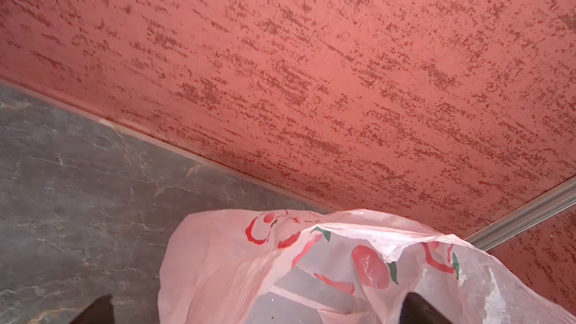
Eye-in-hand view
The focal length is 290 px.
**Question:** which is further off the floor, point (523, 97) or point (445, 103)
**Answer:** Point (523, 97)

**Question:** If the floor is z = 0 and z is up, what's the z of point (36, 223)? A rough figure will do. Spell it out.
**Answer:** Zero centimetres

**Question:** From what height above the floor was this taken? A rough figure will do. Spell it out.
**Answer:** Thirty-eight centimetres

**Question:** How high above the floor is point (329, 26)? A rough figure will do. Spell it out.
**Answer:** Twenty-nine centimetres

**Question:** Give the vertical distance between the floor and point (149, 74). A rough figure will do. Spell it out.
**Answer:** Ten centimetres

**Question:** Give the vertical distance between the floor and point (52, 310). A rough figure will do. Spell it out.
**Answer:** Zero centimetres

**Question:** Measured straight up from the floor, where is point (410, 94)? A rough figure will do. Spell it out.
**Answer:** Twenty-seven centimetres

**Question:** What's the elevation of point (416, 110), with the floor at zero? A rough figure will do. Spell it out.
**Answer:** Twenty-six centimetres

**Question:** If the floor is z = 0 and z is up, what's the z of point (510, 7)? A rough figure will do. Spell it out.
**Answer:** Forty-three centimetres

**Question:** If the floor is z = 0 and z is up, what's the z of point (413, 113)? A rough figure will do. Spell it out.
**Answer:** Twenty-five centimetres

